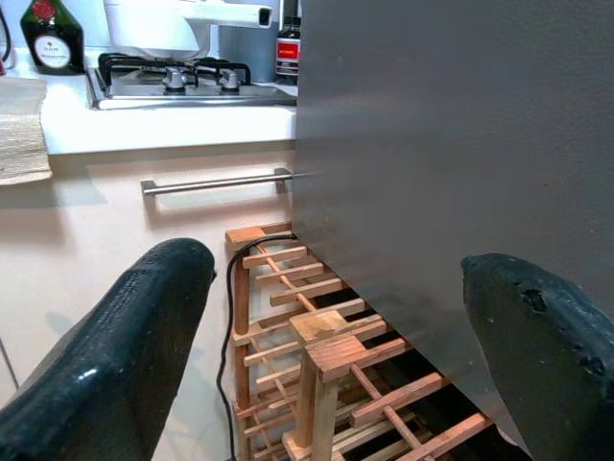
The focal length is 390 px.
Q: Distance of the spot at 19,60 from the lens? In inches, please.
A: 31.8 inches
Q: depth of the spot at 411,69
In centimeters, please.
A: 31.9 centimeters
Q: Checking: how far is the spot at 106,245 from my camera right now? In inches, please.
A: 19.2 inches
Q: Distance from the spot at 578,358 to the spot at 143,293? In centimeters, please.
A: 7.3 centimeters
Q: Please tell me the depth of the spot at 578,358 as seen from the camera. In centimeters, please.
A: 6.2 centimeters
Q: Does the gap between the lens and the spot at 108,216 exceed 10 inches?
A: Yes
